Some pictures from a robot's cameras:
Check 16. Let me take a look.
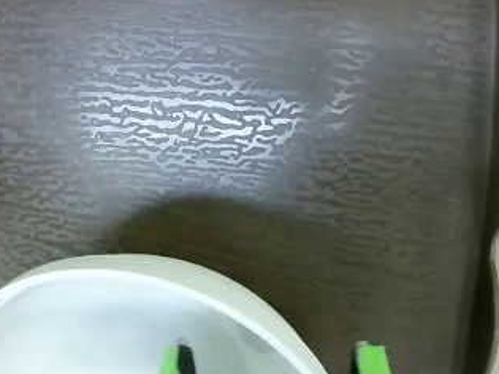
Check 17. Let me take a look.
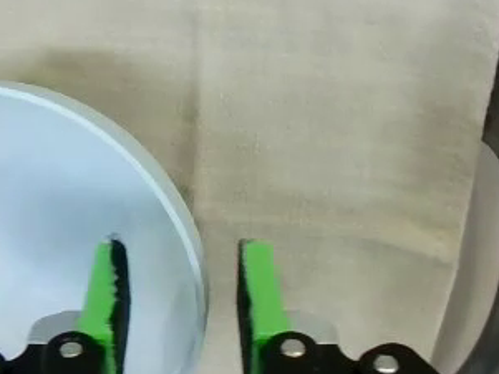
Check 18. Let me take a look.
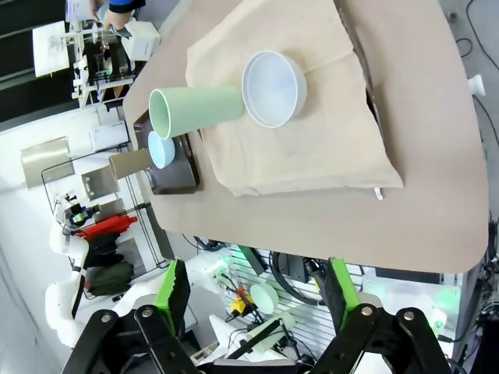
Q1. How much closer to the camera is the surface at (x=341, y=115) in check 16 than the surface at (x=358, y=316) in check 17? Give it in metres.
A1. 0.039

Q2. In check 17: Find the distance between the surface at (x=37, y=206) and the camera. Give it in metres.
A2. 0.169

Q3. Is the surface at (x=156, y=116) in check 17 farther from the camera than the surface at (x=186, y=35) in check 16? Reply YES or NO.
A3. YES

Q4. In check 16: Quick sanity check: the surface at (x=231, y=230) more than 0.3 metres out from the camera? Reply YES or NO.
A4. NO

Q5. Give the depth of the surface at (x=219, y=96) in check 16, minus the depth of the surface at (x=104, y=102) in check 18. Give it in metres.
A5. -3.020

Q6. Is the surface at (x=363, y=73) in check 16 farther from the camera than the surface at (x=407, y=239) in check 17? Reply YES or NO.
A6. NO

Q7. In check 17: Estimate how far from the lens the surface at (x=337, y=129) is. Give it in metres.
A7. 0.180

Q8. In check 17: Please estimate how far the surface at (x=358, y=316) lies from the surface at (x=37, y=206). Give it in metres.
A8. 0.110

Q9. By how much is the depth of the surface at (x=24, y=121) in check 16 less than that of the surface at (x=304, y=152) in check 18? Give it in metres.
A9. 0.265

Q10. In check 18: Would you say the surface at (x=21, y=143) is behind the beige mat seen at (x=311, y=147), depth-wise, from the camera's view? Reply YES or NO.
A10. YES

